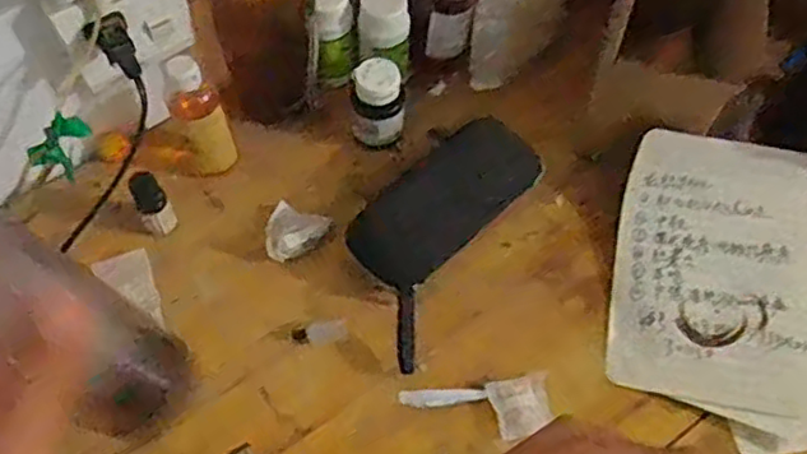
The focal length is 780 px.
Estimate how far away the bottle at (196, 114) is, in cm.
57.7
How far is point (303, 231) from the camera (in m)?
0.587
